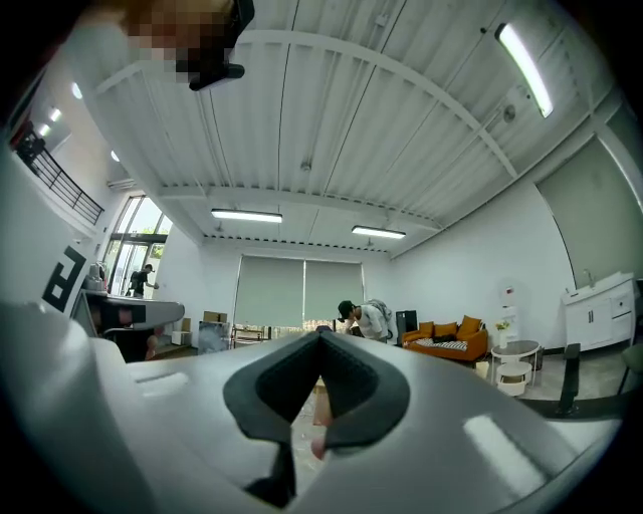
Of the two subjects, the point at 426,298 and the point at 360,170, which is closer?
the point at 360,170

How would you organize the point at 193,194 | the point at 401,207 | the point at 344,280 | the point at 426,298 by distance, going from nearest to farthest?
1. the point at 193,194
2. the point at 401,207
3. the point at 426,298
4. the point at 344,280

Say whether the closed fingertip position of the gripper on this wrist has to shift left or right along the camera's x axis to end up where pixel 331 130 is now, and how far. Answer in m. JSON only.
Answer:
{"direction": "right", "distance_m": 0.108}

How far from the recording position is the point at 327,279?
4.155 metres

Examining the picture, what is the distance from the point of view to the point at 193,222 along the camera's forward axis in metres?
2.758

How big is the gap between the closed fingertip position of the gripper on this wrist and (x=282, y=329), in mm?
3935

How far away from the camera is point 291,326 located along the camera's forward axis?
11.723 ft

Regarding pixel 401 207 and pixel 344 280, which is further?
pixel 344 280

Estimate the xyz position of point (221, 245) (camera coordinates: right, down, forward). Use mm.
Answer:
(-2595, -304, 3526)

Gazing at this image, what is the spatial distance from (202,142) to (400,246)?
4.799 m

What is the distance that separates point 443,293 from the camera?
276.7 cm

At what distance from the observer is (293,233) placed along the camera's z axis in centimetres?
344.1

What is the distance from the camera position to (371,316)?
5.844ft

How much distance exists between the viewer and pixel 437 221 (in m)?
2.864

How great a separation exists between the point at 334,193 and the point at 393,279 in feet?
11.302

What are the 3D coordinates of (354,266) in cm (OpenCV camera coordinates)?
(97.8, 28.2, 446.0)

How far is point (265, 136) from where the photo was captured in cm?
133.4

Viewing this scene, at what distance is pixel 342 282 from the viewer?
4.222m

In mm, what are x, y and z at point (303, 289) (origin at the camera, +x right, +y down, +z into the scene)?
(-462, 861, 3939)

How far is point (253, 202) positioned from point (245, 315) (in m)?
2.750

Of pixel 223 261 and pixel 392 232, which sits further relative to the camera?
pixel 223 261

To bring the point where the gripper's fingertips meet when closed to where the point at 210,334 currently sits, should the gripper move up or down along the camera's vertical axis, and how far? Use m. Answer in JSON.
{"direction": "down", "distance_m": 1.456}

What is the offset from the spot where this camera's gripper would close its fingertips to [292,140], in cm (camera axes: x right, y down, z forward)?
(-30.7, -134.5, 130.7)

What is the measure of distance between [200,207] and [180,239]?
1.890 meters

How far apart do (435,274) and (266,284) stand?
4.139m

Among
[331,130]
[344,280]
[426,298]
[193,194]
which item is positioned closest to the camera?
[331,130]

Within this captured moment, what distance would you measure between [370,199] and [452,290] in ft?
8.413
